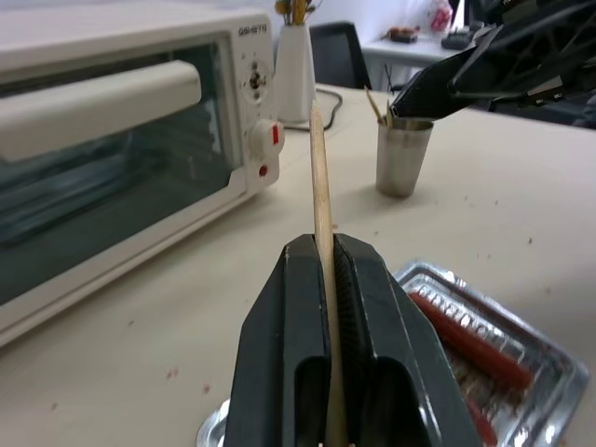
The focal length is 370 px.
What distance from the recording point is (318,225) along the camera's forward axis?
9.9 centimetres

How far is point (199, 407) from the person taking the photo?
0.238 meters

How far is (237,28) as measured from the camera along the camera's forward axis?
298 mm

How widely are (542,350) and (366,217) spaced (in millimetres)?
210

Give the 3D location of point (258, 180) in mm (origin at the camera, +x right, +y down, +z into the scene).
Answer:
(-40, -48, 394)

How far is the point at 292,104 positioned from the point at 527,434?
1.807 ft

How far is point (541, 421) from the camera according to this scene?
8.78 inches

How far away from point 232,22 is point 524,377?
331mm

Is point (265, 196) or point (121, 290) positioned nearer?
point (121, 290)

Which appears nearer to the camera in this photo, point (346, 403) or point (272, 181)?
point (346, 403)

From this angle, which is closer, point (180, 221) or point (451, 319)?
point (451, 319)

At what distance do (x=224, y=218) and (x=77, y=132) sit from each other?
0.217m

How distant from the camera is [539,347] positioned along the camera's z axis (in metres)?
0.257

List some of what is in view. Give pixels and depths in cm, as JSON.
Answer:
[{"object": "wooden skewer", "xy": [321, 186], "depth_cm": 11.1}]

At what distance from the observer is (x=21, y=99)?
0.189 m

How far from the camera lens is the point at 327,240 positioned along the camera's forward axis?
0.094 m

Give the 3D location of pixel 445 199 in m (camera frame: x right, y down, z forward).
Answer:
(0.184, -0.031, 0.449)

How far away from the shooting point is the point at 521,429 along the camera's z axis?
0.718ft
